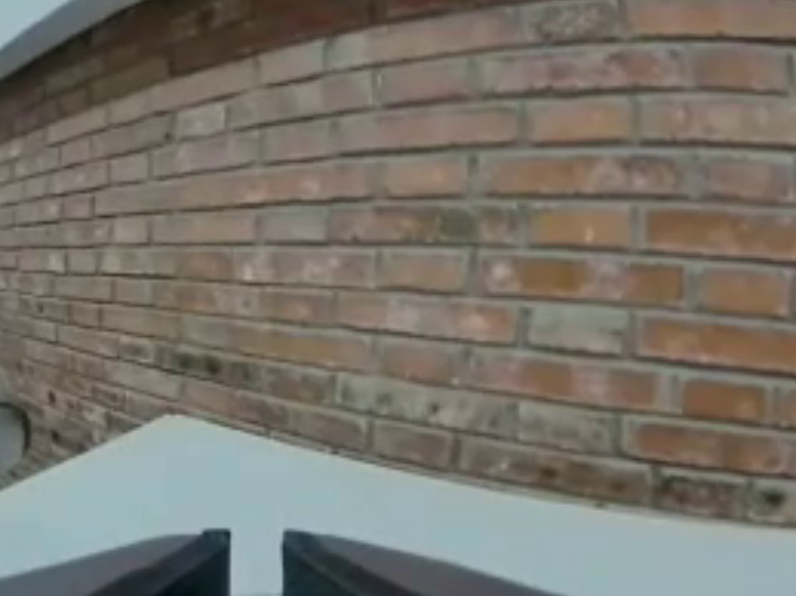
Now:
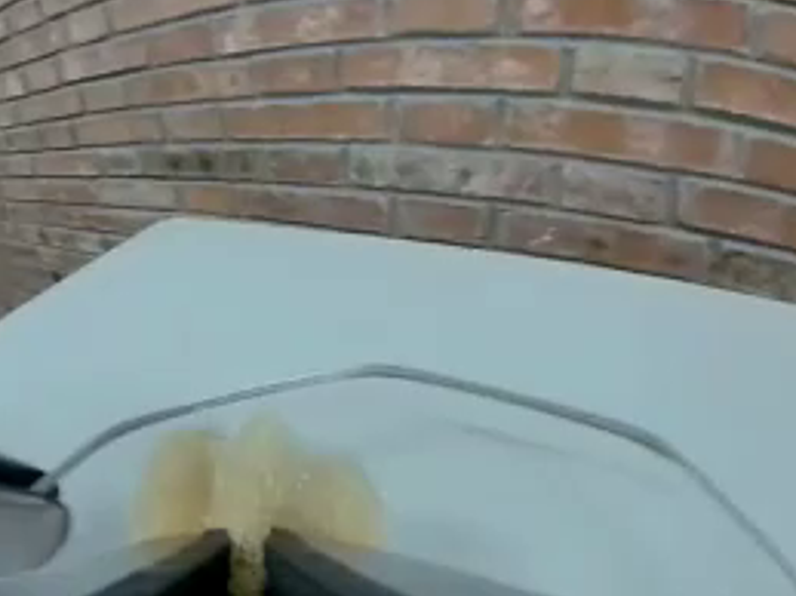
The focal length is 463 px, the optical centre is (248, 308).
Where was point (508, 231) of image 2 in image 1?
[470, 459]
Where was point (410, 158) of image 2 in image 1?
[388, 389]
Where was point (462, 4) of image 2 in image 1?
[439, 268]
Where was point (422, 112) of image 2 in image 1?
[401, 352]
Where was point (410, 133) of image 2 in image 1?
[389, 368]
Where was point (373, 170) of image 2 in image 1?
[356, 396]
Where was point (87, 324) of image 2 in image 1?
[92, 506]
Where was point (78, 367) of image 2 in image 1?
[80, 544]
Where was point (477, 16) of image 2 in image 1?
[451, 279]
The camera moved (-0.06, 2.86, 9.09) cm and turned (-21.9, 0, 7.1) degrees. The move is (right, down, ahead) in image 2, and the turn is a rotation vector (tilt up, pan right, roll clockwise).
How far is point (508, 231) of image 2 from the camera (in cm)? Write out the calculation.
Same point in image 1: (470, 459)
Lens distortion: too large to triangulate
Estimated depth ≈ 49.7 cm
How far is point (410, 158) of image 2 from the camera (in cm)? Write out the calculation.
Same point in image 1: (388, 389)
Lens distortion: too large to triangulate
Estimated depth ≈ 52.0 cm
